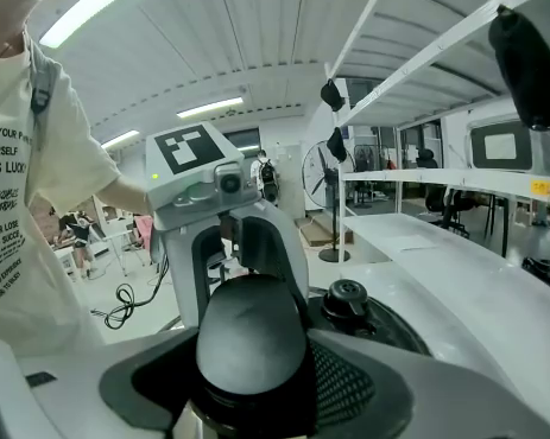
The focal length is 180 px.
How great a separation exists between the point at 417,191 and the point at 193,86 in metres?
5.72

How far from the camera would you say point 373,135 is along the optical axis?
450.0cm

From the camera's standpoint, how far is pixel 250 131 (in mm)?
4532

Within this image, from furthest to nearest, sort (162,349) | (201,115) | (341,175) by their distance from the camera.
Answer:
(201,115) → (341,175) → (162,349)

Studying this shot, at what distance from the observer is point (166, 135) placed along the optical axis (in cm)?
15.2

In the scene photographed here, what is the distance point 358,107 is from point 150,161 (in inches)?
49.41

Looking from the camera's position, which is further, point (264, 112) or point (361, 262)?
point (264, 112)

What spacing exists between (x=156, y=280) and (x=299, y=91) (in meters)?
4.42

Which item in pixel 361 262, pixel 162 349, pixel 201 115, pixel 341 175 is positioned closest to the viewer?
pixel 162 349

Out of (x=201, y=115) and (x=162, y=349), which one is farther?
(x=201, y=115)

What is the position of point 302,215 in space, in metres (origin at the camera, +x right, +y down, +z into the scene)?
(0.665, -0.107, 4.392)

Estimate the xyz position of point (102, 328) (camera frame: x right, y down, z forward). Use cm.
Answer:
(-176.4, 107.2, 114.2)

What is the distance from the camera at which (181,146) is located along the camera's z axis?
0.497 feet

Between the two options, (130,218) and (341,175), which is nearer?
(341,175)

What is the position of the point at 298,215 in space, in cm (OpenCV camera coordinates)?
(57.7, -10.6, 438.5)

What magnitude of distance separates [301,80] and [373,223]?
314.1cm

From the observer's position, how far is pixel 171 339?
0.191 ft

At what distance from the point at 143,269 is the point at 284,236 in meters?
3.25

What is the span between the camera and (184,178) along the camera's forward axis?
142mm

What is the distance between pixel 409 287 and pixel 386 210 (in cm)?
292.6

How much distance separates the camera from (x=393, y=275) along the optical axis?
4.867 feet

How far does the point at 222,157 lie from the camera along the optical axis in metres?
0.16

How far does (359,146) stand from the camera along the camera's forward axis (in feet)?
14.77
